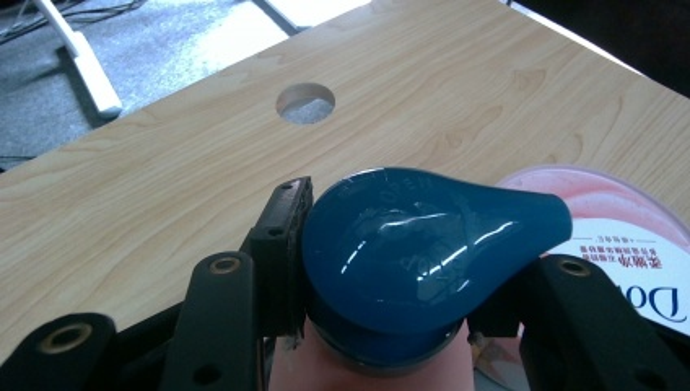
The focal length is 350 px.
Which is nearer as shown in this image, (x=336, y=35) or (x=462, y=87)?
(x=462, y=87)

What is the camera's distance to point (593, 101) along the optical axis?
0.957ft

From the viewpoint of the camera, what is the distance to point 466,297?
71 millimetres

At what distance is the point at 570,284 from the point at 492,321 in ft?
0.073

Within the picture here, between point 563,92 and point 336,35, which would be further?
point 336,35

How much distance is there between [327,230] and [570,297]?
0.157 ft

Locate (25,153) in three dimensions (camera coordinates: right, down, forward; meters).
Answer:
(-0.985, -0.129, 1.078)

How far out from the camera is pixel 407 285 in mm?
70

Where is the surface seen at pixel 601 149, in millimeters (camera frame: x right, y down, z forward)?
(194, -35, 266)

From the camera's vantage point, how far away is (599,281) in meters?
0.067

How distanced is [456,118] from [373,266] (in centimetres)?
24.1

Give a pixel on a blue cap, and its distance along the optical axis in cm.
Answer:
(423,251), 7.2 cm

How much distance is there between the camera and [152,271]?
22.0cm

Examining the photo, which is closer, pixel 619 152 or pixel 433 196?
pixel 433 196

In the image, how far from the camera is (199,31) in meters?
1.385

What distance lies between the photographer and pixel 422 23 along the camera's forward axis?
0.354 meters

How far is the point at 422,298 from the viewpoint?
0.227 feet

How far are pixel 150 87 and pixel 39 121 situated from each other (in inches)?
14.08
